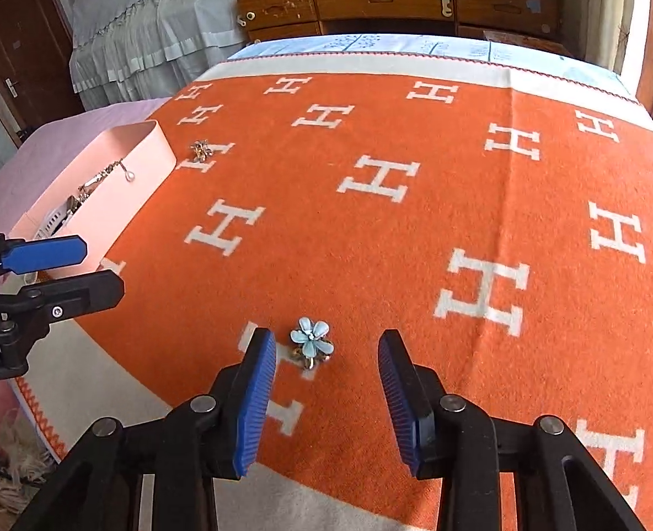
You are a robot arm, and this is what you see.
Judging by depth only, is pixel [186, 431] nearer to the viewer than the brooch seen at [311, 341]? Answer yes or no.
yes

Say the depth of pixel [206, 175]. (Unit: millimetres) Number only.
278

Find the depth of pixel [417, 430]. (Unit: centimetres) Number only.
7.1

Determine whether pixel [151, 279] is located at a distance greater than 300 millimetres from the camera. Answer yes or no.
no

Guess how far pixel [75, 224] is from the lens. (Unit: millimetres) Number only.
211

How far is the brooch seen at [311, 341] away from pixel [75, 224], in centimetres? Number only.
21.0

